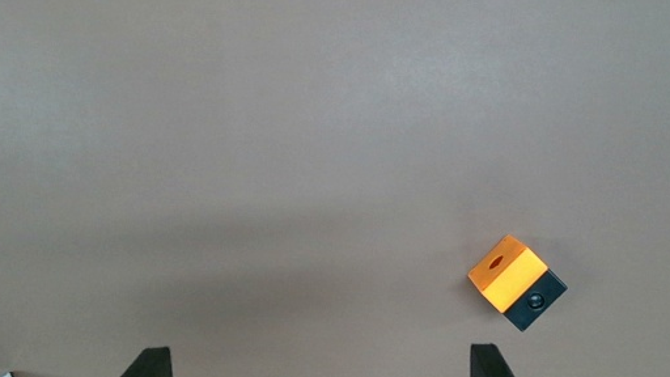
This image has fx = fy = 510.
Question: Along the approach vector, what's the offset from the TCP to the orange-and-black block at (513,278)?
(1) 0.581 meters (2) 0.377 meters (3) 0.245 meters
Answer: (2)

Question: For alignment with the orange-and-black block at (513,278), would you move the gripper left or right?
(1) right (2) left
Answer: (1)

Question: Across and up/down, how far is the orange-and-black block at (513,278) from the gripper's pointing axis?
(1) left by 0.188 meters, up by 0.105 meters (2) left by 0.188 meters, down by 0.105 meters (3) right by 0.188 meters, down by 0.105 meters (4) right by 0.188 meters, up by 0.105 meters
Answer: (3)

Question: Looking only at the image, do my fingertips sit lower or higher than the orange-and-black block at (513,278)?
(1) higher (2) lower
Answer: (2)

